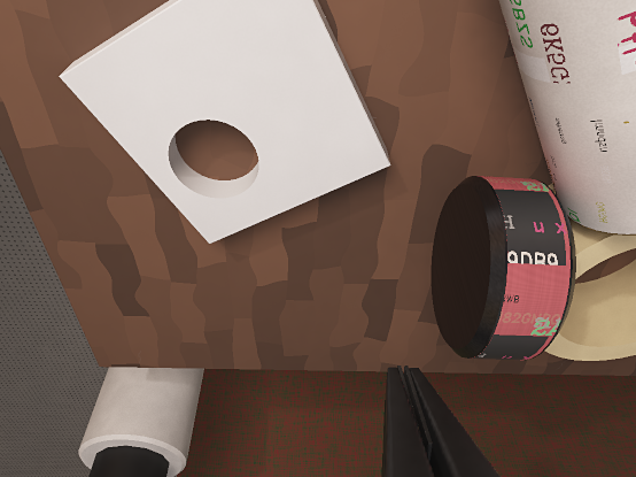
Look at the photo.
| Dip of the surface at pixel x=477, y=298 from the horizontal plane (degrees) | 90 deg |
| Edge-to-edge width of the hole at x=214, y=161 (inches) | 1.6 inches |
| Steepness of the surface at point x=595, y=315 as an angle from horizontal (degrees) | 90 deg |
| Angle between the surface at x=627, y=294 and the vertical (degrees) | 0 deg |
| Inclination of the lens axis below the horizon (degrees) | 50 deg |
